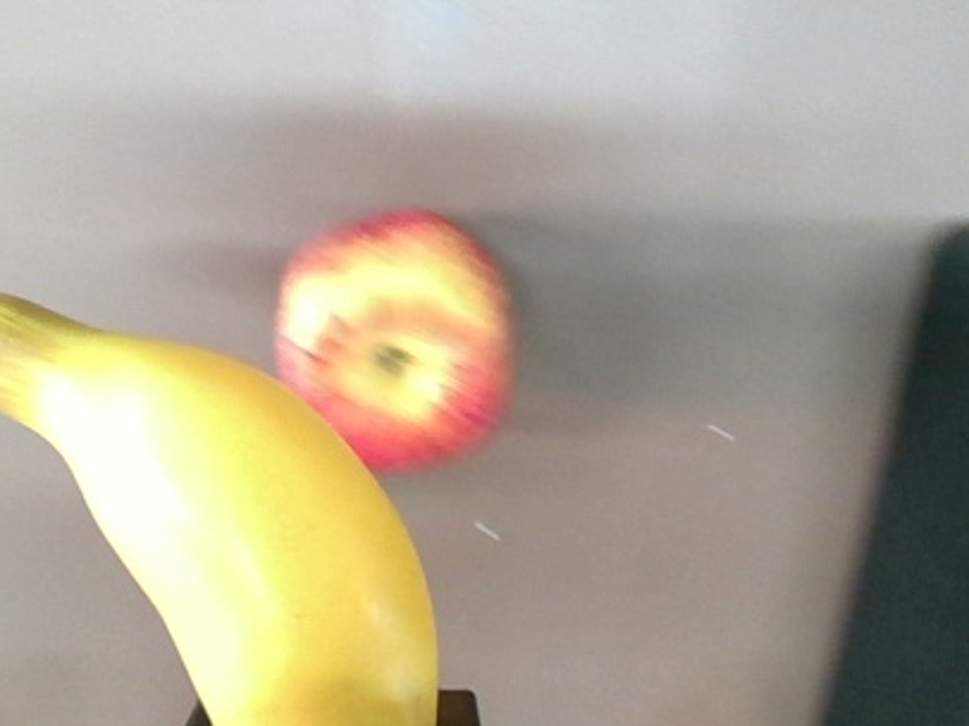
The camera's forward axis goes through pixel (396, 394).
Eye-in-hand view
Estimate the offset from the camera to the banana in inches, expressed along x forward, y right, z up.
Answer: (5.2, -0.7, -0.9)
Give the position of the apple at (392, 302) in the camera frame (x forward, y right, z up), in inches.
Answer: (9.7, 0.0, 1.0)
